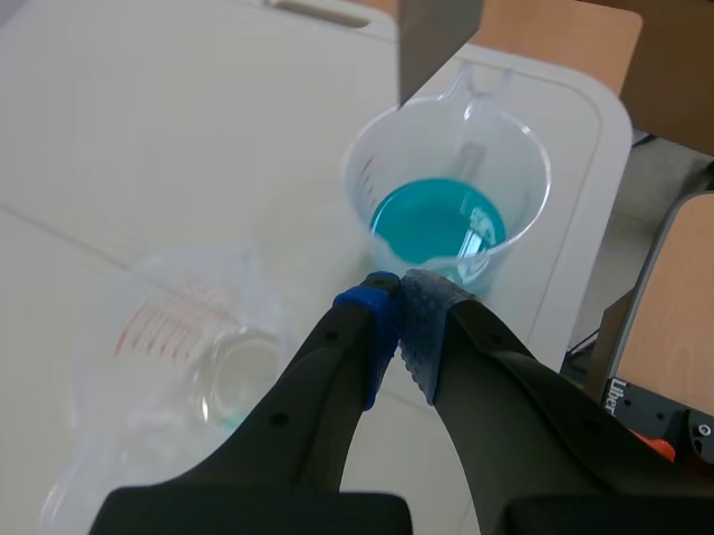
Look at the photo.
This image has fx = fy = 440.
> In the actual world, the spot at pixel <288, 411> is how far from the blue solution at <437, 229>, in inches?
8.0 inches
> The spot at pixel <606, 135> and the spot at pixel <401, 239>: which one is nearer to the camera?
The spot at pixel <401, 239>
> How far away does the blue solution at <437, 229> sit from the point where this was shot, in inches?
10.2 inches
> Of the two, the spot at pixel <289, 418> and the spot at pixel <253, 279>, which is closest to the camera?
The spot at pixel <289, 418>
